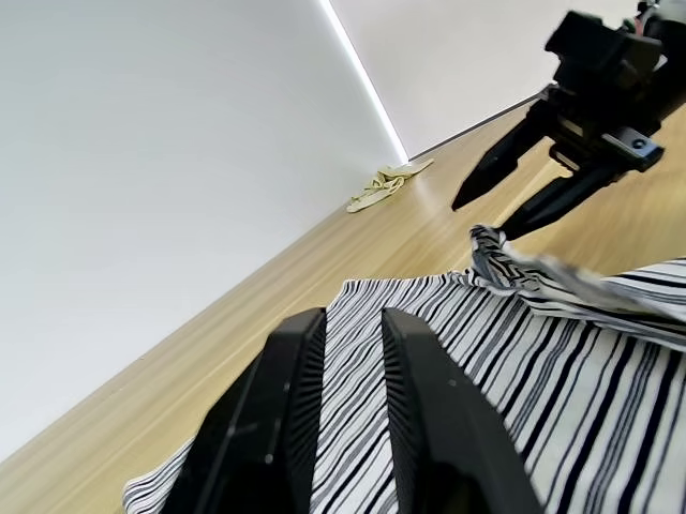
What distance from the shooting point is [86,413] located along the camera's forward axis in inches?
21.85

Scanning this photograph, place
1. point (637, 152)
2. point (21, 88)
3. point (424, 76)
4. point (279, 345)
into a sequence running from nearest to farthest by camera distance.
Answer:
point (279, 345) → point (637, 152) → point (21, 88) → point (424, 76)

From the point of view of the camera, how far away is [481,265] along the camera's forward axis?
26.2cm

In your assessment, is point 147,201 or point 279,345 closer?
point 279,345

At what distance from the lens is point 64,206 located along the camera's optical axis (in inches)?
24.68

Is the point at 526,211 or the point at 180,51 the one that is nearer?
the point at 526,211

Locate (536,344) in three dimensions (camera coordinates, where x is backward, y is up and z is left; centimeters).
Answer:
(-20.7, -4.3, -12.0)

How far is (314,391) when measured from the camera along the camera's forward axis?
0.075m

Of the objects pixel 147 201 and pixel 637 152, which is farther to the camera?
pixel 147 201

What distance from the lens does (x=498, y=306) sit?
25.2 cm

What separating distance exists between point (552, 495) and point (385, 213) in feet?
1.887

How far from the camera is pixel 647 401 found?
0.486ft

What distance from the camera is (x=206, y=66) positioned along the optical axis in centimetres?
77.2

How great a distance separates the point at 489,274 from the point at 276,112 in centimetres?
80.7

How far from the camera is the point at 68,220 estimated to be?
629 millimetres

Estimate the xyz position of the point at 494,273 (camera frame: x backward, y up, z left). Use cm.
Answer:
(-25.5, 0.3, -11.5)

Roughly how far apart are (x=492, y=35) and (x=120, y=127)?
2.833ft

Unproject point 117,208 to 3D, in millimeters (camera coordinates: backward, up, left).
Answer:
(-676, 143, 479)

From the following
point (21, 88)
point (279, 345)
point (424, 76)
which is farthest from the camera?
point (424, 76)

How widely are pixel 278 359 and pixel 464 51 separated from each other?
1.008 m

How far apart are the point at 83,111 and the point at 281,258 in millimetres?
489

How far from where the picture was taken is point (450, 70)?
0.872 meters

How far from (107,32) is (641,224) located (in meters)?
0.951
